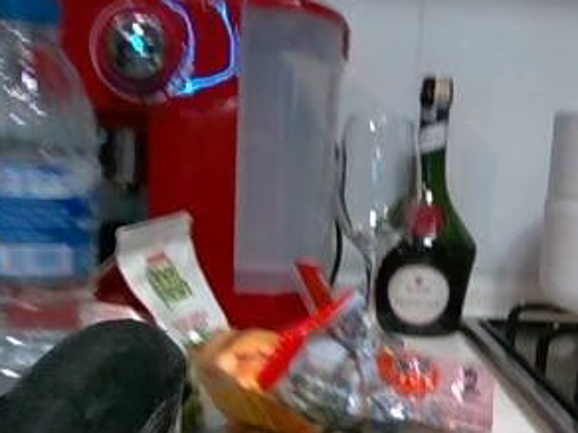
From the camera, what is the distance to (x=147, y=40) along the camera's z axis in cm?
60.4

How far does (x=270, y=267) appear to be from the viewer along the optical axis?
2.008ft

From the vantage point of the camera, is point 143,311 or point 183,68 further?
point 183,68

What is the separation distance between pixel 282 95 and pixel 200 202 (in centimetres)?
10.0

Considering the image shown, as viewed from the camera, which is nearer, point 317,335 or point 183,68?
point 317,335

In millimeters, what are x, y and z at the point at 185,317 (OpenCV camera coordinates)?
(-57, 57, 452)

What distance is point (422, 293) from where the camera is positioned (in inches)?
27.74

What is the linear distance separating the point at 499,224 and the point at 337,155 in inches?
8.90

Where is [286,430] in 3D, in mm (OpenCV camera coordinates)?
(-1, 89, 329)

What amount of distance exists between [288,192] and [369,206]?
0.130 m

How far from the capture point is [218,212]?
1.996 feet

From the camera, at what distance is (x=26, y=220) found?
1.087ft

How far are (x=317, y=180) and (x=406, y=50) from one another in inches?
9.96

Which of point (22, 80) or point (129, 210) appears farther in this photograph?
point (129, 210)

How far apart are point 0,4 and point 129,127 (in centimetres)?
28.5

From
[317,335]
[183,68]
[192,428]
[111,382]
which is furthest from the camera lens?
[183,68]

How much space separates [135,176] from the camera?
2.258 ft

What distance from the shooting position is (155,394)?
90 mm

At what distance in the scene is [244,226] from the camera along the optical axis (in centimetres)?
60.8

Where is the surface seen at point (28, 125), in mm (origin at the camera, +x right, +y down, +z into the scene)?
(-102, -35, 332)

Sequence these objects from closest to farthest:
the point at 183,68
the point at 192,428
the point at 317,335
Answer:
the point at 317,335 → the point at 192,428 → the point at 183,68

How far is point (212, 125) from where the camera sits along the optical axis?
0.607m

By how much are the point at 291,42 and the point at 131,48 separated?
116mm
